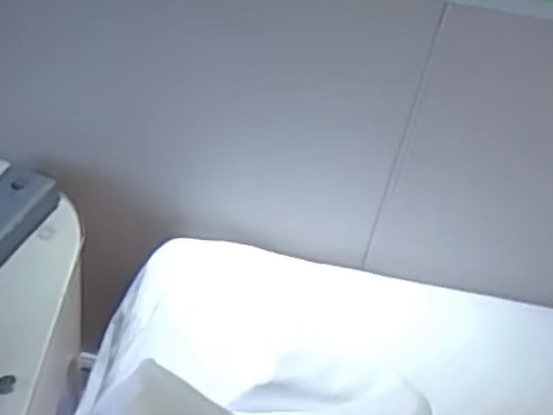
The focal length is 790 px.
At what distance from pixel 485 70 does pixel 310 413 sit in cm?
48.2

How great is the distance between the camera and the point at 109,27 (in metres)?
1.08

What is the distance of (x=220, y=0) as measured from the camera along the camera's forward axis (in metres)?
1.00

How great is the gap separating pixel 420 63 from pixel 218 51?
0.885 ft

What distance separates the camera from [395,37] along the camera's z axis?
1.00 meters

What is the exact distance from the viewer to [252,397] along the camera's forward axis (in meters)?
0.96

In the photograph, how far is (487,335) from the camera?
119.2 cm

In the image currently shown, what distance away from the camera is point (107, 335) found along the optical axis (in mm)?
1183

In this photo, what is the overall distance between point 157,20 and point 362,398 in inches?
21.90

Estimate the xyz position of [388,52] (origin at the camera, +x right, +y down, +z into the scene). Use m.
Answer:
(0.142, -0.199, 1.026)

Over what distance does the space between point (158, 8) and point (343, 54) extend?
0.25 m

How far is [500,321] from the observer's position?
1222 millimetres

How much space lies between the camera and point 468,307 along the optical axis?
1.21m

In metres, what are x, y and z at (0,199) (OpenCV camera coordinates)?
(-0.401, -0.012, 1.119)

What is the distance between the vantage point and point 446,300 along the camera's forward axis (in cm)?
120.7

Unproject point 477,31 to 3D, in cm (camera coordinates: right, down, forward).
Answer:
(24.1, -21.2, 98.0)

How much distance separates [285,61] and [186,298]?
36.3cm

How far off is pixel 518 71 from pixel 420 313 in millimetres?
361
